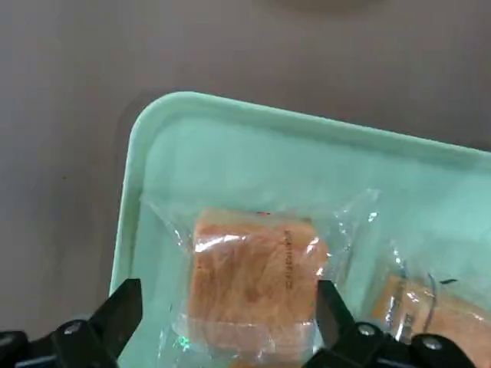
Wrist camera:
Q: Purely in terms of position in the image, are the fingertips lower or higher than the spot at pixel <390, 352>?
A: higher
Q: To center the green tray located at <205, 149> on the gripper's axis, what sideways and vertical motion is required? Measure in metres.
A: left by 0.018 m; up by 0.071 m
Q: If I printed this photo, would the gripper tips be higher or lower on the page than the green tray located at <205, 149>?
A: lower
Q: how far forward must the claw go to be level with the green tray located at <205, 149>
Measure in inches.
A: 1.6 in
